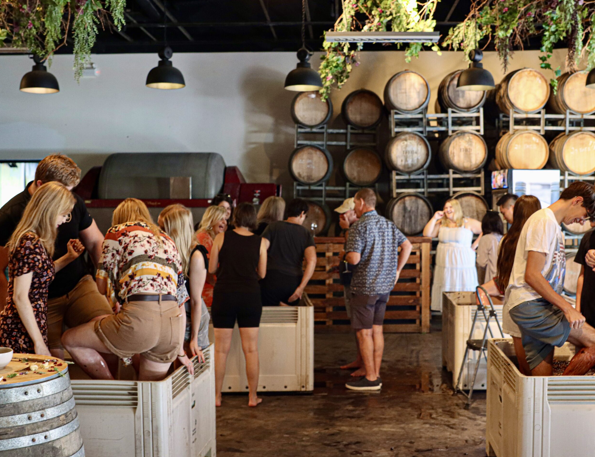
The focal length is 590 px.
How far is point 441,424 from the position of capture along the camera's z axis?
426 cm

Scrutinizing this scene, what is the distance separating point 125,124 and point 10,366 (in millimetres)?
6965

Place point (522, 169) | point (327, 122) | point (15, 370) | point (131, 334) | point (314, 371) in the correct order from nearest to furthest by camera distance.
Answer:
point (15, 370) → point (131, 334) → point (314, 371) → point (522, 169) → point (327, 122)

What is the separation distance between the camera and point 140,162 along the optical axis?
26.0 ft

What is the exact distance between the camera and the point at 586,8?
5442 mm

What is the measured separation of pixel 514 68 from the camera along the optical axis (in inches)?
334

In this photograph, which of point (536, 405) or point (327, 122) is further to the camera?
point (327, 122)

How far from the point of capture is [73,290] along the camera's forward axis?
127 inches

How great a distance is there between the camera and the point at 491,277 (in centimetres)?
574

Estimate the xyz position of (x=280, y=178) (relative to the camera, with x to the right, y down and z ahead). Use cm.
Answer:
(-25, -74, 874)

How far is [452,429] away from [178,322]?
2251mm

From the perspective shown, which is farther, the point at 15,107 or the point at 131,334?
the point at 15,107

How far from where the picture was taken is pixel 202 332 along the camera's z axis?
377 centimetres

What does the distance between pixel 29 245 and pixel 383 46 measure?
21.9 feet

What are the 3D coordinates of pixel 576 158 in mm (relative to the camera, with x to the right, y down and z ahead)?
(3415, -863, 7272)

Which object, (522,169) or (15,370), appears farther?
(522,169)

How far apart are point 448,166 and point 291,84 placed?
2.41 metres

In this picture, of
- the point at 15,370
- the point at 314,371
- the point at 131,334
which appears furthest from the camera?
the point at 314,371

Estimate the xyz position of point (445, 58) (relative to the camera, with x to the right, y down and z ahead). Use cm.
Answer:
(213, -245, 856)

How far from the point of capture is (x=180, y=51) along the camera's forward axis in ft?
29.1

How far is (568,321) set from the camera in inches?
114

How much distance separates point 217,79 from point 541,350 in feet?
22.4

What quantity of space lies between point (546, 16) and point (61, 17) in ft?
14.2
